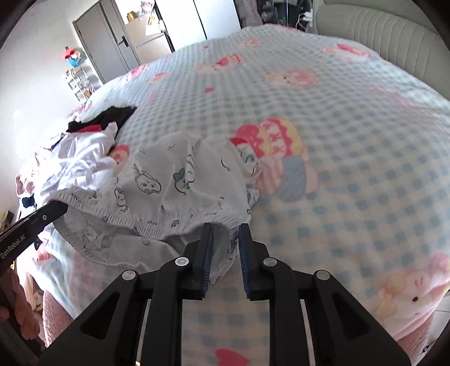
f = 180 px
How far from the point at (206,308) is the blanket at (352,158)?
10.8 inches

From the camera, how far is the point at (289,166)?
9.6 inches

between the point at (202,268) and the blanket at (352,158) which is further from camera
the blanket at (352,158)

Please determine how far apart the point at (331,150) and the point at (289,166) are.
3.1 inches

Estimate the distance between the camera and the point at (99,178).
12.3 inches

